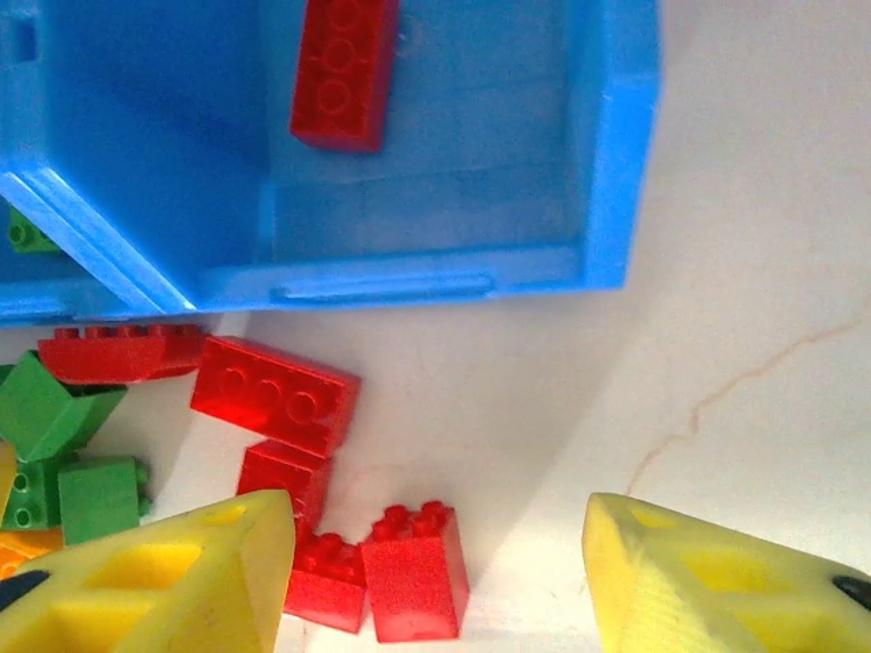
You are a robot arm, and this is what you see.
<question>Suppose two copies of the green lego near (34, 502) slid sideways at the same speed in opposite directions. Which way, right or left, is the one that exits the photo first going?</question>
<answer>left</answer>
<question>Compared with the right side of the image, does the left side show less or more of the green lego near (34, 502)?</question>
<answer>more</answer>
